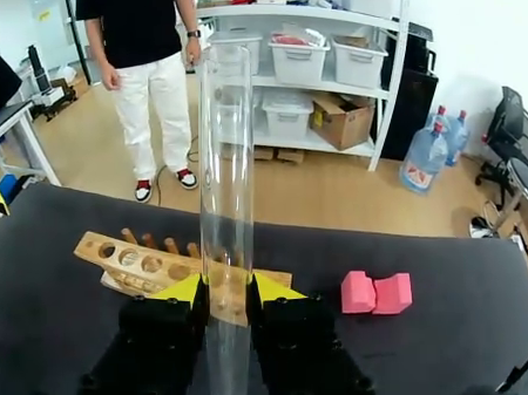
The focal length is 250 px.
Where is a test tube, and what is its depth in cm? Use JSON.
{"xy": [224, 72], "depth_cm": 8.8}
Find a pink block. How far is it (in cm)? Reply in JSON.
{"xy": [358, 293], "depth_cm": 23.7}
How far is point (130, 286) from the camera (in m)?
0.280
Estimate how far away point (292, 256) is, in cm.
32.1
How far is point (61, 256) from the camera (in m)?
0.327
